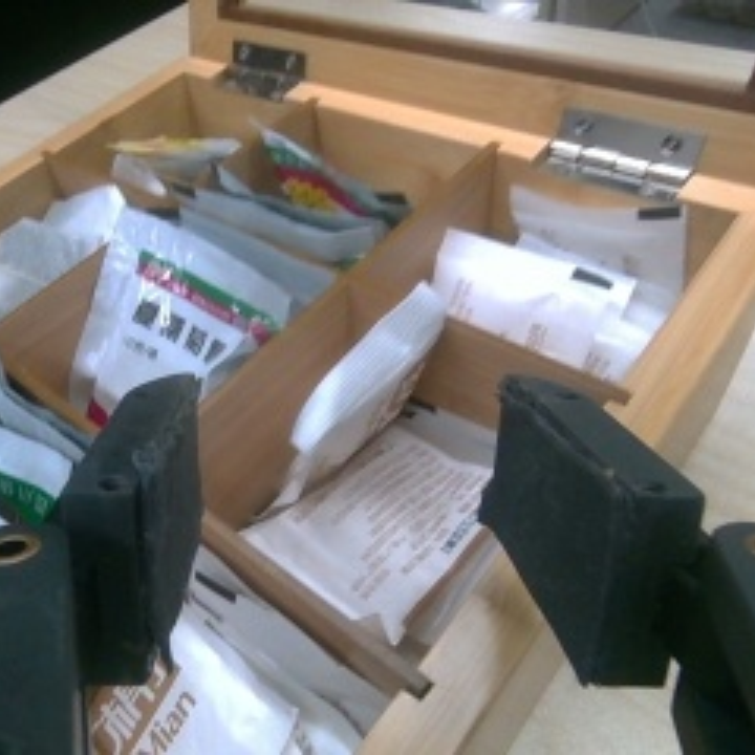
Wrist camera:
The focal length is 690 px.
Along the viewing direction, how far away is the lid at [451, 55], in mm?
The depth is 212 mm.
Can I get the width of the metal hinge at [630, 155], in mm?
roughly 18 mm
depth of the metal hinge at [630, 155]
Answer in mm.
185 mm, roughly.
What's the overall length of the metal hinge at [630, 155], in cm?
It's about 3.7 cm long.
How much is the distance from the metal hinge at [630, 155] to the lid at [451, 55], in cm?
approx 6.4 cm
